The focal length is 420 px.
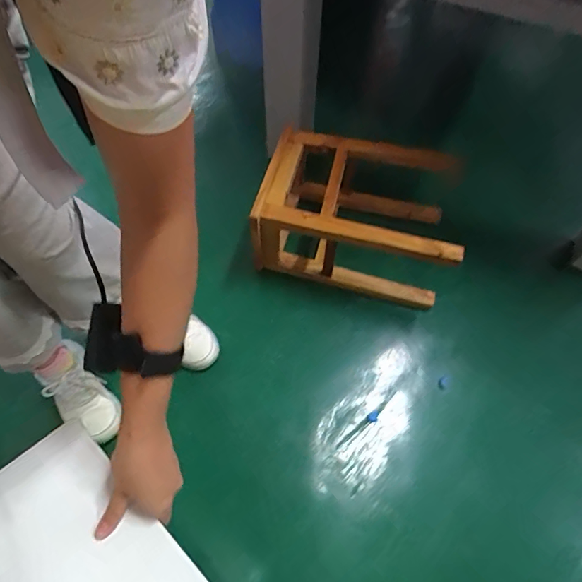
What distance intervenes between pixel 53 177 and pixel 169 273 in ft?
0.369

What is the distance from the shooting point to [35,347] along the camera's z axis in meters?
0.595

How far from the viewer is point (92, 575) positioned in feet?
1.348

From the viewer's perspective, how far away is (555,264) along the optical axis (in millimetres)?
1166

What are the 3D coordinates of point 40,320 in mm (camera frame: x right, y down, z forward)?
(-355, 42, 594)

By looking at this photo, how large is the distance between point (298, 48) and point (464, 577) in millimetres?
1122

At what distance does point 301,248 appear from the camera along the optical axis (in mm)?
1068

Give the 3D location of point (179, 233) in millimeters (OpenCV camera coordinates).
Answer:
(-95, -49, 356)

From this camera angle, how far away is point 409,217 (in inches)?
47.44

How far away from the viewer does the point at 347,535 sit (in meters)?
0.775

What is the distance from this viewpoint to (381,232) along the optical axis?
2.883ft

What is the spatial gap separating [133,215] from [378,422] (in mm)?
713

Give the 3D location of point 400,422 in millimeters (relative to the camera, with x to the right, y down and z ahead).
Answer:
(231, 276, 883)

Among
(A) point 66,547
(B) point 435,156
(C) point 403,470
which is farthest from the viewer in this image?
(B) point 435,156

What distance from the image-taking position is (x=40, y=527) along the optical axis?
426 mm

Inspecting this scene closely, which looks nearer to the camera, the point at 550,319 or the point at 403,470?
the point at 403,470

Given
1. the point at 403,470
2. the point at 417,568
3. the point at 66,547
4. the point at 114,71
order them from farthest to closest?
the point at 403,470
the point at 417,568
the point at 66,547
the point at 114,71

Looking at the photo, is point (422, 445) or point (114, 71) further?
point (422, 445)

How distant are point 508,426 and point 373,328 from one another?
42.8cm

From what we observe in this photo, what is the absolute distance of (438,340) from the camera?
1173 mm

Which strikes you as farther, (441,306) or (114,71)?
(441,306)

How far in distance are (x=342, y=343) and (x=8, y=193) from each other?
72.1 cm

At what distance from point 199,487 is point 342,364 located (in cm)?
39.8
